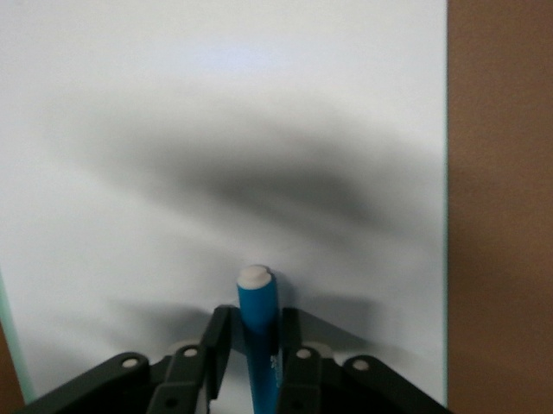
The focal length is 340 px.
the blue marker distance from viewpoint:
14.6 centimetres.
the spot at pixel column 124, row 241–the spot at pixel column 105, row 93 distance:
6.6 centimetres.
Euclidean the spot at pixel column 15, row 222–the spot at pixel column 74, row 172:
4.1 centimetres.
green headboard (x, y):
No green headboard visible.
